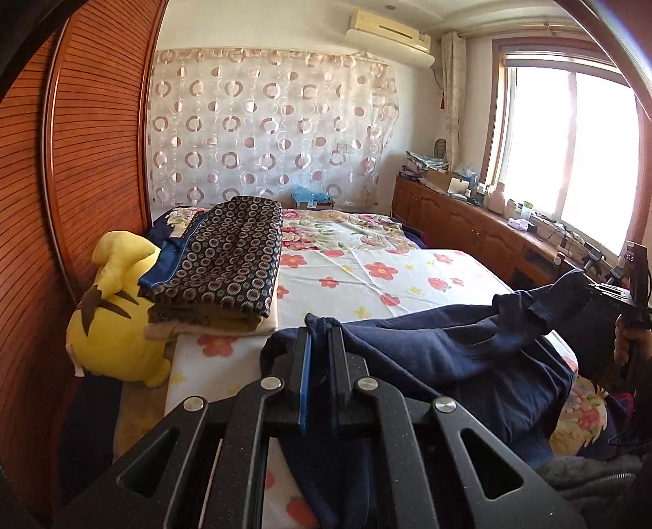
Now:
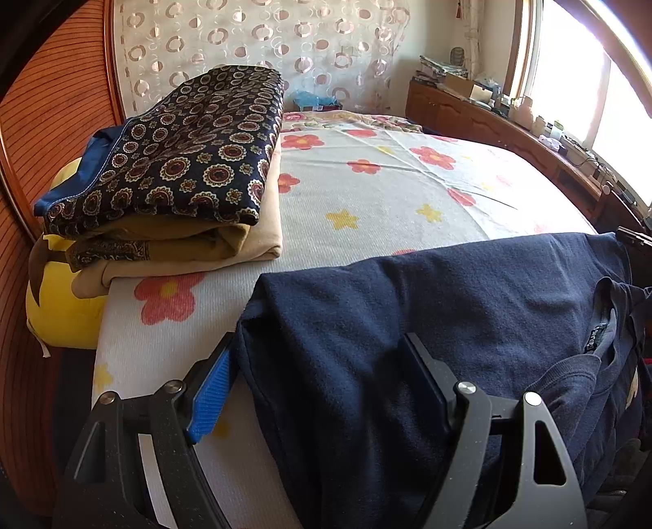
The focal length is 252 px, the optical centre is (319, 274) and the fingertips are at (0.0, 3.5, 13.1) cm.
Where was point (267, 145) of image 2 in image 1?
[273, 278]
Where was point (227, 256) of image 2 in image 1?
[250, 331]
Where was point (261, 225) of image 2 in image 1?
[268, 317]
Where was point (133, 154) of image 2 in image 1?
[195, 262]
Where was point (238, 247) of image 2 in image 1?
[256, 327]
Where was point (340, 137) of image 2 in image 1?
[318, 258]
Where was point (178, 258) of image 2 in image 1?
[225, 327]
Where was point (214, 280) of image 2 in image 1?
[243, 341]
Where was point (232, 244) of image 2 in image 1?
[254, 325]
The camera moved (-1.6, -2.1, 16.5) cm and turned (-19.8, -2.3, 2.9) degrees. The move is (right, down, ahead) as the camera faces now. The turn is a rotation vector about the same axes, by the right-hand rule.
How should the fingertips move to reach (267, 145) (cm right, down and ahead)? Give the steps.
Match in image 1: (273, 278)
Lens distortion: too large to triangulate
Depth ≈ 13.8 cm
Right of the camera ≈ -3.1 cm
Down from the camera ≈ -7.9 cm
From the fingertips = (right, down, depth) - fingertips = (-3.1, -7.9, 13.8) - (0.0, 3.5, 13.1) = (-3.1, -11.4, 0.7) cm
Between the fingers? no
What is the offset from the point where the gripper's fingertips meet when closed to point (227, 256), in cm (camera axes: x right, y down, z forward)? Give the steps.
Match in image 1: (250, 331)
Lens distortion: small
Corrected for the turn = (250, 331) rotated by (19.8, 2.3, -2.9) degrees = (263, 246)
Disparity in x = 263 - 227 = 36 px
Pixels from centre = 263 - 319 = -56 px
Depth = (focal length * move right - pixels from centre * move ahead) / disparity = (252 * (-1.6) - (-56) * 16.5) / 36 = (-403.2 - (-924)) / 36 = 520.8 / 36 = 14.5 cm
Right of the camera ≈ -5.5 cm
Down from the camera ≈ -1.0 cm
From the fingertips = (right, down, depth) - fingertips = (-5.5, -1.0, 14.5) - (0.0, 3.5, 13.1) = (-5.5, -4.5, 1.4) cm
Between the fingers? no
